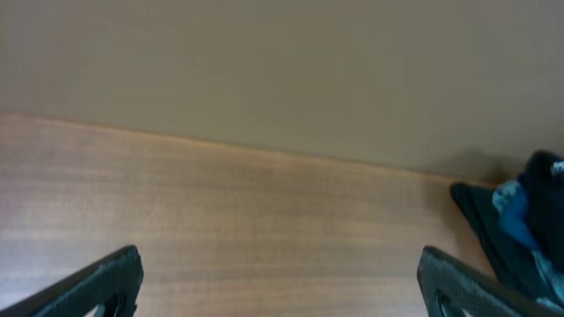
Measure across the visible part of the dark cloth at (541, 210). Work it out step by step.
True span ≈ 16.7 cm
Edge pixels: (541, 151), (541, 250)
Span in pixels = 250 - 151 = 99 px
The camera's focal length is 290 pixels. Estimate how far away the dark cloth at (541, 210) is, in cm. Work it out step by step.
Depth = focal length · true span / span in pixels = 290 · 16.7 / 99 = 48.9 cm
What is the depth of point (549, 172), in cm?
46.9
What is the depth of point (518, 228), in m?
0.490
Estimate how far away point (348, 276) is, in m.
0.402
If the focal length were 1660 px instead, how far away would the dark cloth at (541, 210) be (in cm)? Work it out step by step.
Depth = focal length · true span / span in pixels = 1660 · 16.7 / 99 = 280.0 cm
